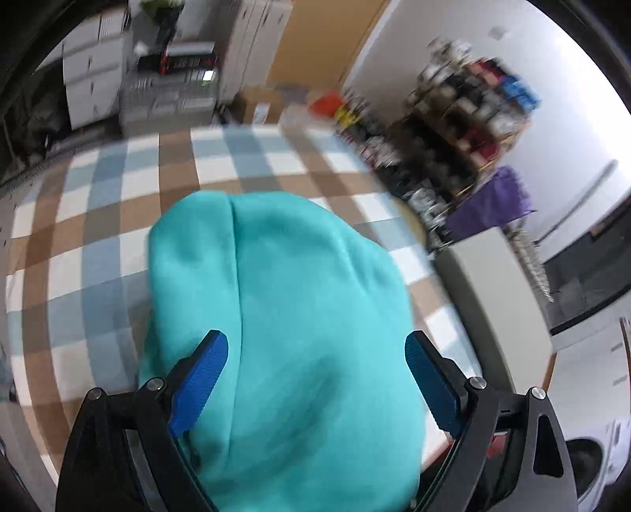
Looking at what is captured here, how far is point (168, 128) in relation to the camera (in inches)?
32.96

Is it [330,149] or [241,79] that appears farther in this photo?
[241,79]

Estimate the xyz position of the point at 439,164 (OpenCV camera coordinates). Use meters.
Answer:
(0.740, -0.639, 1.230)

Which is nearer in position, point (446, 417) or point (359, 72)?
point (446, 417)

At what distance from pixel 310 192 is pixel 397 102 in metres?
1.703

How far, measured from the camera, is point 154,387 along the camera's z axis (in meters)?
0.065

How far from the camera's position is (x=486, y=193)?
101.9cm

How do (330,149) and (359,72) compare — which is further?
(359,72)

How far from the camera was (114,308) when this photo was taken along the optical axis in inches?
7.88

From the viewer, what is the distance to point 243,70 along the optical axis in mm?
920

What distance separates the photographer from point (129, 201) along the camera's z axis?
0.875ft

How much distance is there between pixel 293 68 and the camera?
4.795ft

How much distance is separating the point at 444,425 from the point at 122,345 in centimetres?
28.2

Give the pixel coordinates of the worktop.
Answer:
(99, 220)

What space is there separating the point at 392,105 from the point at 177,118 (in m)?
1.540

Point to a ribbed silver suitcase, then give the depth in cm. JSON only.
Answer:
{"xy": [169, 102], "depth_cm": 72.6}

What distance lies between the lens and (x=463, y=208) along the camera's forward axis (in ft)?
3.796

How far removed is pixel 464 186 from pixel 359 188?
1.090 metres

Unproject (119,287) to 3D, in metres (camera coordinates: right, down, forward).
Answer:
(-0.230, 0.021, 0.214)

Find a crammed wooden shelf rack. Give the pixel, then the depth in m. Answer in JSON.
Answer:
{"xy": [470, 118], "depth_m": 0.934}
